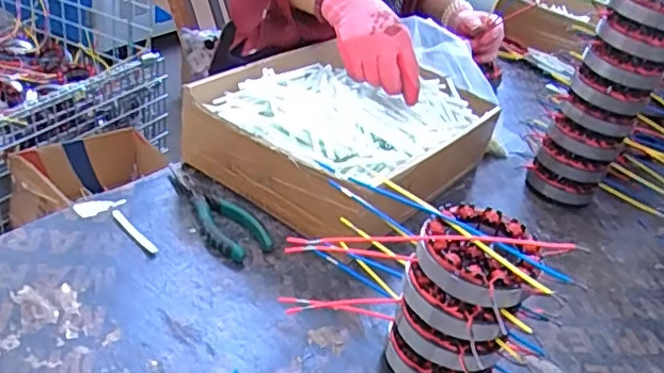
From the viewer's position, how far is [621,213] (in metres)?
0.777

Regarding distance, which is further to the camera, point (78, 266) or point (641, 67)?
point (641, 67)

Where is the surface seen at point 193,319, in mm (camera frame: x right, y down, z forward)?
(-112, 108, 501)

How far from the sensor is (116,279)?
0.526 meters

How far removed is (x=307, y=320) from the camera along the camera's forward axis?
0.524m

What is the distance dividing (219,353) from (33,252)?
191 mm

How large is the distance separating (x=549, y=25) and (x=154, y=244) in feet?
3.497

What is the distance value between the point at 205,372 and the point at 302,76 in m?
0.394

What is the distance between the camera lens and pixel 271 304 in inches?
20.82

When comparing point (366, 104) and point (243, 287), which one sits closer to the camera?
point (243, 287)

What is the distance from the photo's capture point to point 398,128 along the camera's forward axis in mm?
673

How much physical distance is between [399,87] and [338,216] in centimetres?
19.9

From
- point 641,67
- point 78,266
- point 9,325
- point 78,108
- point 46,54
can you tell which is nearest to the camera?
point 9,325

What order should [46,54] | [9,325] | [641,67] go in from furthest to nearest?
[46,54]
[641,67]
[9,325]

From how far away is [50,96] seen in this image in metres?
1.178

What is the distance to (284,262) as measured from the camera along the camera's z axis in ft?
1.884

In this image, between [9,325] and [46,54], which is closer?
[9,325]

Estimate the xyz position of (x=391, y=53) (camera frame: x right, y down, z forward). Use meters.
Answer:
(0.065, -0.145, 0.676)

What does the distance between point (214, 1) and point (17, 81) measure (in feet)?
1.436

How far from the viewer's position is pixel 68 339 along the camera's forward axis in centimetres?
46.2

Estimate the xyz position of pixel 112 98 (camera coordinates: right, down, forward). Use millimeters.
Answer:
(-466, -187, 1312)

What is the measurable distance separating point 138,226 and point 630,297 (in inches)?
19.58

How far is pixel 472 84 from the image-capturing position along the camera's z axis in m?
0.772
